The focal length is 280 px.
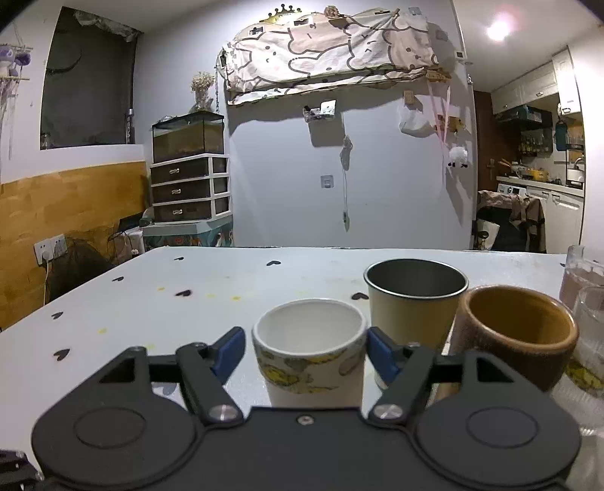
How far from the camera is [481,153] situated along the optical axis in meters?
2.61

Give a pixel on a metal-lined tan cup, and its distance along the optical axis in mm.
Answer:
(413,302), 170 mm

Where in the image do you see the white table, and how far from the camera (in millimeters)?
(188, 302), 409 millimeters

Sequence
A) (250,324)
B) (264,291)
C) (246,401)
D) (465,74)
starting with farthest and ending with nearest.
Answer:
(465,74) > (264,291) > (250,324) > (246,401)

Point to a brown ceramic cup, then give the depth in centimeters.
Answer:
[517,332], 12.5 centimeters

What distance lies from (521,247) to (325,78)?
3.922ft

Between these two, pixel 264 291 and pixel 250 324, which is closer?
pixel 250 324

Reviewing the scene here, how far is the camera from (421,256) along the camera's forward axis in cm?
55.7

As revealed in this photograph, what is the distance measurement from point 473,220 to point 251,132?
1073 mm

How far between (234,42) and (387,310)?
1.41m

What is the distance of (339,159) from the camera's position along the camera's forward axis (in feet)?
3.69

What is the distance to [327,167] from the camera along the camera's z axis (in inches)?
45.26

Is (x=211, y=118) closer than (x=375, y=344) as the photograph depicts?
No

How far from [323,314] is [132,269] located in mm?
598

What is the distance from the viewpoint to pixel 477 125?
251.7 centimetres

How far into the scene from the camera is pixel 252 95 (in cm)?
106.3

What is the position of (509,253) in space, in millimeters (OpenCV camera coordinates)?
(479, -22, 543)

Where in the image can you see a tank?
(182,139)

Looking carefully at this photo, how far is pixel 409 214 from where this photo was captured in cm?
113.3

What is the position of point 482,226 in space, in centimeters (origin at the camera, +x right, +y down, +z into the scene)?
(80.7, -16.8, 111.2)

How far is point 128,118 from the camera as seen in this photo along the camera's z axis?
1.19 metres
